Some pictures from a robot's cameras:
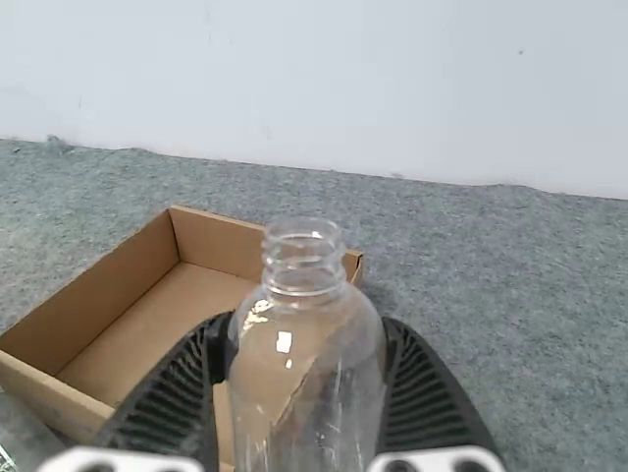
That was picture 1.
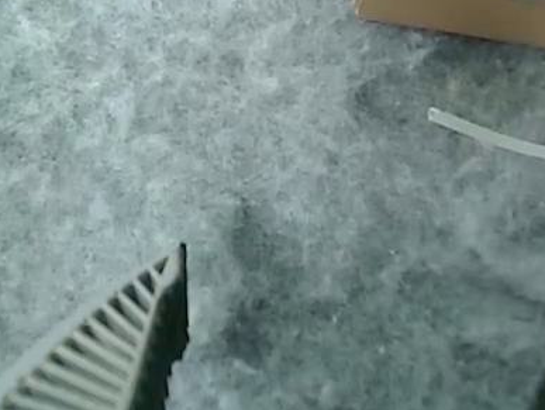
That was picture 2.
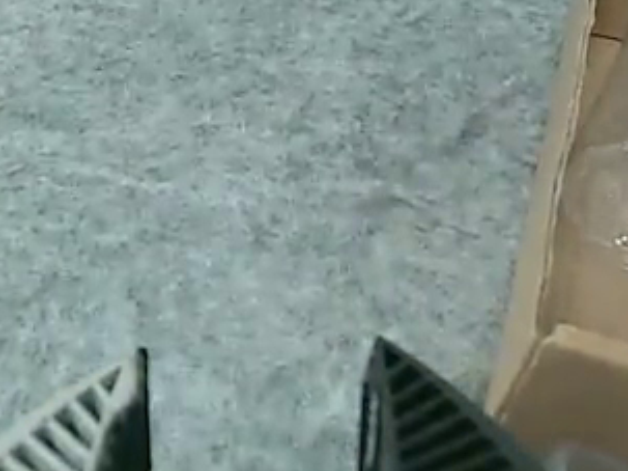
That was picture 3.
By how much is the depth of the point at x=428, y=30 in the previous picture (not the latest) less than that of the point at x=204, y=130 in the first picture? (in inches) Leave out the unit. 13.4
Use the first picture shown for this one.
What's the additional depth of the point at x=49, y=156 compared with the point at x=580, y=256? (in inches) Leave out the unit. 6.9
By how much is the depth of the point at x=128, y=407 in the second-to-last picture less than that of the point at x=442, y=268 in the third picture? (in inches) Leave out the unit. 6.6
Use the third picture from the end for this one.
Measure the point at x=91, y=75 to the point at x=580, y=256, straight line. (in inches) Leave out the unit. 20.1
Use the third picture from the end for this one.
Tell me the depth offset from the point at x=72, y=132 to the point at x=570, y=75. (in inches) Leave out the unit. -6.0
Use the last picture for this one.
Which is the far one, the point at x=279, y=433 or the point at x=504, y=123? point at x=504, y=123
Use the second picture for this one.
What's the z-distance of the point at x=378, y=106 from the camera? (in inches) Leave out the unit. 5.9
